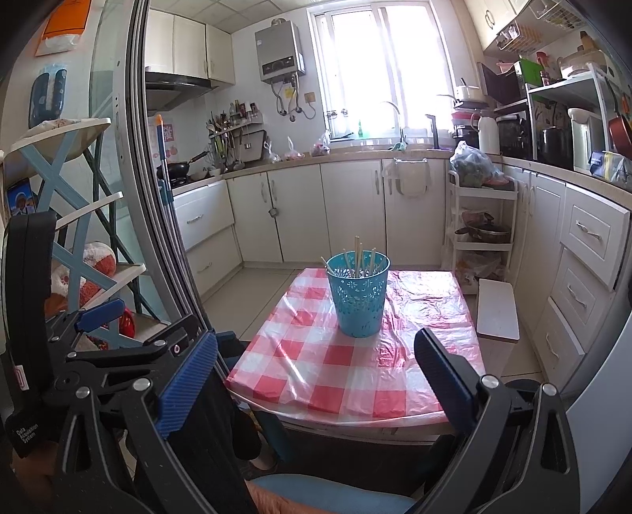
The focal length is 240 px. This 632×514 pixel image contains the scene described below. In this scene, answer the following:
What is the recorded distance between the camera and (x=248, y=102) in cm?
175.1

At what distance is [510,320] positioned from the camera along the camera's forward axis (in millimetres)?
631

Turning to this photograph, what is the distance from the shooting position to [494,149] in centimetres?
101.4

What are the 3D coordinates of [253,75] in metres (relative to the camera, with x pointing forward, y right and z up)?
(1.629, -0.554, 1.677)

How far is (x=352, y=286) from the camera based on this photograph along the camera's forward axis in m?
0.447

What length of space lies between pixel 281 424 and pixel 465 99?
195.7 cm

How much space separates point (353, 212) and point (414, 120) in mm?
978

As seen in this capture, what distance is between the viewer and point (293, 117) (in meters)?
1.756

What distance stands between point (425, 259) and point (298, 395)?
4.240ft

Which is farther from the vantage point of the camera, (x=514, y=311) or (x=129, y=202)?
(x=514, y=311)

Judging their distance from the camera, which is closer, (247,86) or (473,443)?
(473,443)

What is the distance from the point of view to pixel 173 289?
22.62 inches

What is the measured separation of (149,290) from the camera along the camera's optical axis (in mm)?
597

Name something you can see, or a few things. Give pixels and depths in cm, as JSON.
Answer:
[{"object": "white tiered cart", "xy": [484, 233], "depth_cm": 99.4}]

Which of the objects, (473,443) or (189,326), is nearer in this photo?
(473,443)

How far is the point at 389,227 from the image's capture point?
55.73 inches

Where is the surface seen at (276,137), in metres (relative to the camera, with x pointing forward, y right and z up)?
(1.867, -0.341, 1.089)

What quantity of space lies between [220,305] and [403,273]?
3.931ft
